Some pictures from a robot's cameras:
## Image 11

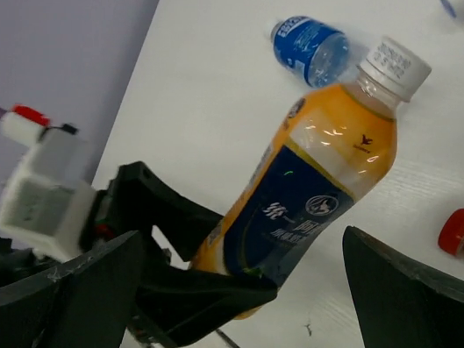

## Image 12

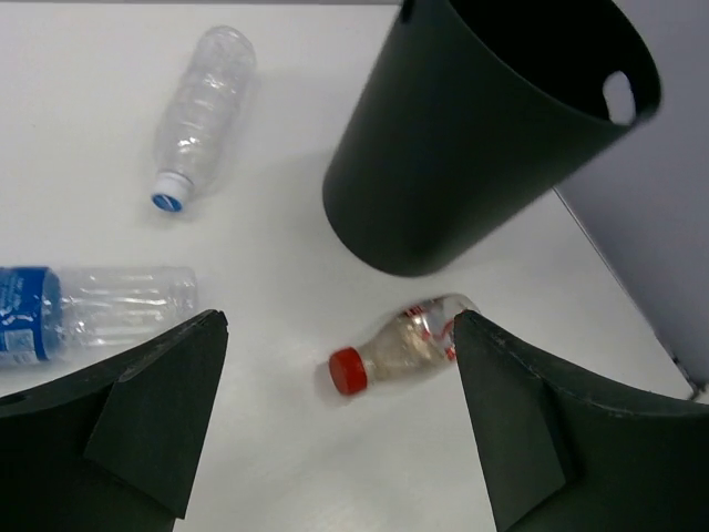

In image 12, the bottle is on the left.
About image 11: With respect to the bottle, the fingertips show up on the left side of the frame.
